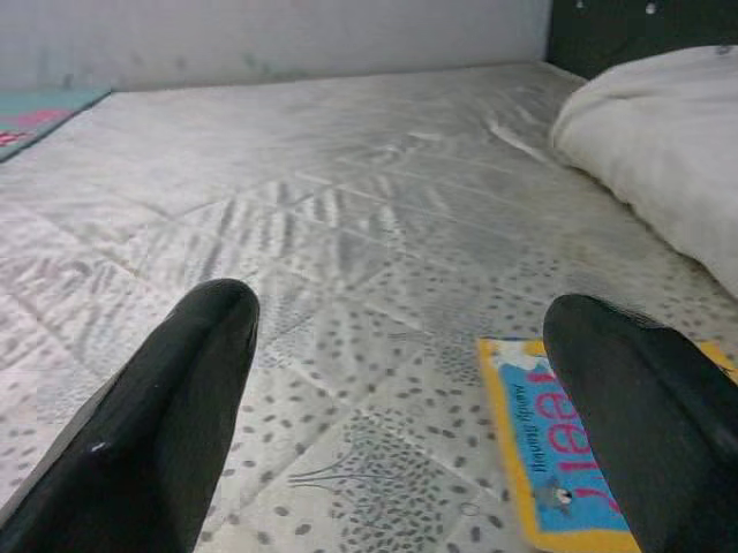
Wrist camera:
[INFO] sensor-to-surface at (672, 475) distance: 6.5 cm.
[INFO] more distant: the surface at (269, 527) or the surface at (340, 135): The surface at (340, 135).
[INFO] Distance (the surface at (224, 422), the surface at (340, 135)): 85.0 cm.
